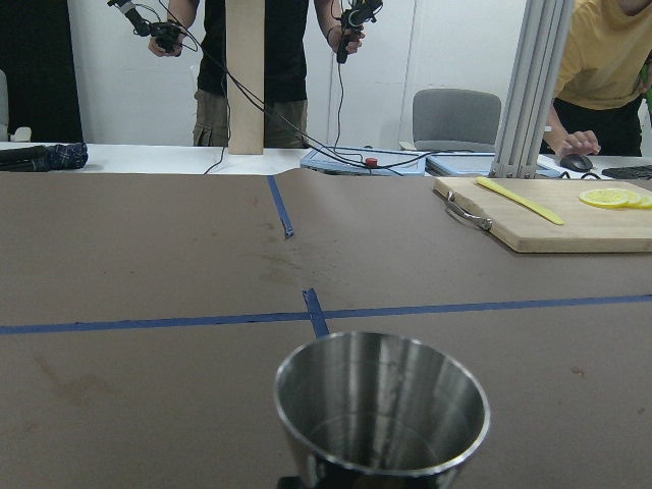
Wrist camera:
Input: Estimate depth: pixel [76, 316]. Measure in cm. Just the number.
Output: 33.9
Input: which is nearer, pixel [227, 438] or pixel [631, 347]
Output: pixel [227, 438]
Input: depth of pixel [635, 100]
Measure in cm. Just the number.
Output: 171.7
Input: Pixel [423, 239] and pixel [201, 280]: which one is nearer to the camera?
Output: pixel [201, 280]
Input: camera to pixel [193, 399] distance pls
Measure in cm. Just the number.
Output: 26.9
